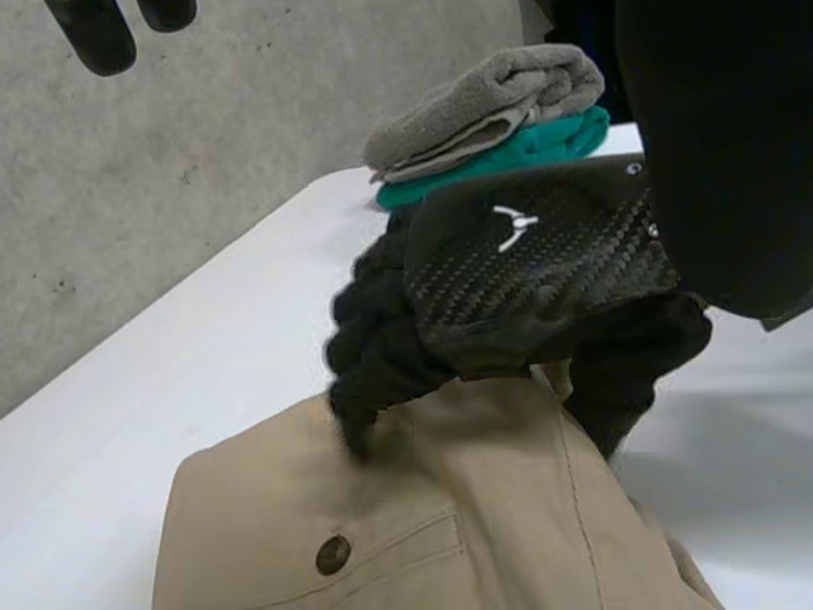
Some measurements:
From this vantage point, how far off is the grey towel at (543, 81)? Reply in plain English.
From the viewpoint of this photo, the grey towel at (543, 81) is 61.1 cm away.
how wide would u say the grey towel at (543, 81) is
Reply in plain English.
The estimated width of the grey towel at (543, 81) is 6.8 cm.
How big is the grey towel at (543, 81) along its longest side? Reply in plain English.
The real-world length of the grey towel at (543, 81) comes to approximately 24.8 cm.
